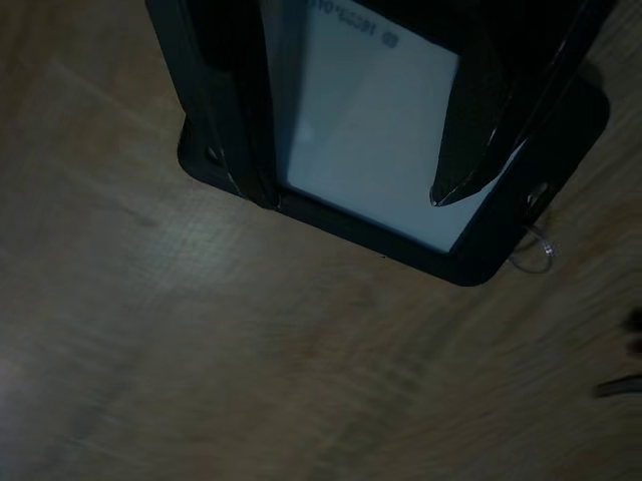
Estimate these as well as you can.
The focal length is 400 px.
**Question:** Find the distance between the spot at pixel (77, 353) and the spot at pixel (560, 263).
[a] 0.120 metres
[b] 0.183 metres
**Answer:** b

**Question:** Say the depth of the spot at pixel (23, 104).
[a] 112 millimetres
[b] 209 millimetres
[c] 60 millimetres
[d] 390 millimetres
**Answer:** a

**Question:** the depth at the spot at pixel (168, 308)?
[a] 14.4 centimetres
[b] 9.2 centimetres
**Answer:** a

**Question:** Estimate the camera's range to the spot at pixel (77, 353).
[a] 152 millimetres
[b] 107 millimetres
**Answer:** a

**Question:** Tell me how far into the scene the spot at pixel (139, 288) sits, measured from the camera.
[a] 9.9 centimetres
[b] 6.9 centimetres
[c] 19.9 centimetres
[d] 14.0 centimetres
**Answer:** d

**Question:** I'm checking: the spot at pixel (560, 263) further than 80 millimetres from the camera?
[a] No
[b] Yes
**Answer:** b

